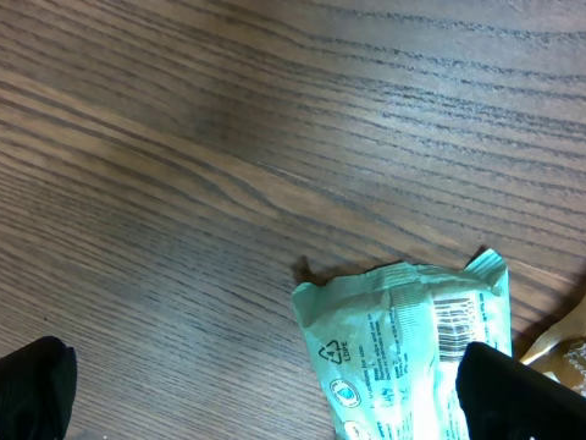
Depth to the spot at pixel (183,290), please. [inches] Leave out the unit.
6.8

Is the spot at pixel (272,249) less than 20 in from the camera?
yes

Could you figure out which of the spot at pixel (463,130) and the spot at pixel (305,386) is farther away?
spot at pixel (305,386)

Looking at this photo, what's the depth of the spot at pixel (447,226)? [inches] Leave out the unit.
6.3

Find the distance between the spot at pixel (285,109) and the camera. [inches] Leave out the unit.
5.9

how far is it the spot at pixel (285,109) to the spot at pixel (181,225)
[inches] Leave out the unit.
2.5

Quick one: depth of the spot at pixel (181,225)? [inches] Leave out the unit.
6.5

